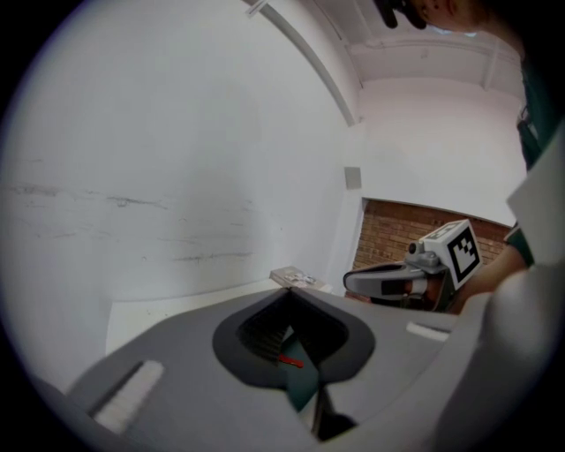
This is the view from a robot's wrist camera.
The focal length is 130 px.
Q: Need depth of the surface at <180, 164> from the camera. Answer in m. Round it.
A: 0.29m or so.
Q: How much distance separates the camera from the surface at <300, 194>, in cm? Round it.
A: The depth is 69cm.
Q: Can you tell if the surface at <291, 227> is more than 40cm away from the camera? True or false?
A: true
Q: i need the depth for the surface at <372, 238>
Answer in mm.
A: I'd estimate 1203mm.
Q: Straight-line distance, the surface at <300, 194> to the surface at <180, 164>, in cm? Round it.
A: Around 55cm.
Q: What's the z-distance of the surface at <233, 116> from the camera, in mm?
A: About 352mm from the camera.
